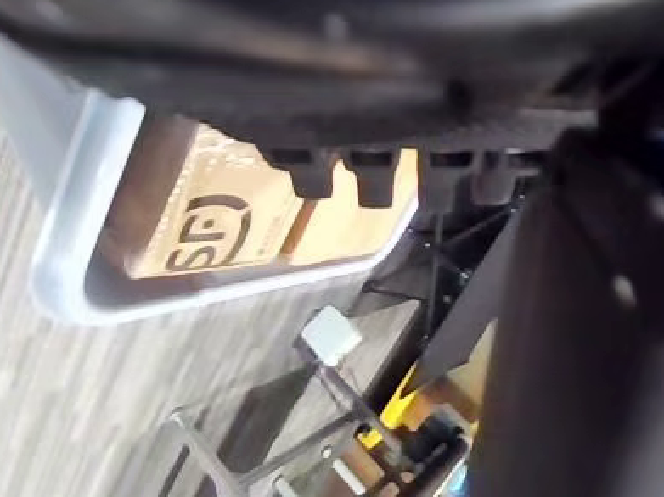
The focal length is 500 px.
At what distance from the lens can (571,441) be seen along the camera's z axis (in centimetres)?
5.0

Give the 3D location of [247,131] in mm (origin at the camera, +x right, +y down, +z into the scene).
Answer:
(-12, -18, 79)

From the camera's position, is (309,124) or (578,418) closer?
(578,418)

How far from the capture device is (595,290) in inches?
1.86

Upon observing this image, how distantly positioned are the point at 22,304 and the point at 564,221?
1.313m

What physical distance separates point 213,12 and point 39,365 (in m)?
1.497

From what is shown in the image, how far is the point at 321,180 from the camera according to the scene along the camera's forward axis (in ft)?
0.414

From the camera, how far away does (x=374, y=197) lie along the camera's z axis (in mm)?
134

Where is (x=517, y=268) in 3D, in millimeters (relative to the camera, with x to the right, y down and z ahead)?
(24, 3, 62)

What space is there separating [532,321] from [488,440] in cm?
2.0

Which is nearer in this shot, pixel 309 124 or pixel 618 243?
pixel 618 243

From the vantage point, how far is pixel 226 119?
72mm

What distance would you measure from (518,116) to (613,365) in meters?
0.033

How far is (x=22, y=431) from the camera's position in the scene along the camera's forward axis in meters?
1.480

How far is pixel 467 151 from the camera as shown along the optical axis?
0.096m

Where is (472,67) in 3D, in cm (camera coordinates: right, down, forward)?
(1.5, -2.0, 5.3)

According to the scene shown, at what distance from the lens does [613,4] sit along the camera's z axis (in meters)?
0.043

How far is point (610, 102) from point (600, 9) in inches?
0.47

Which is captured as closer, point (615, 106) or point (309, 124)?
point (615, 106)

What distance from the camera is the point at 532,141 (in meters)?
0.074
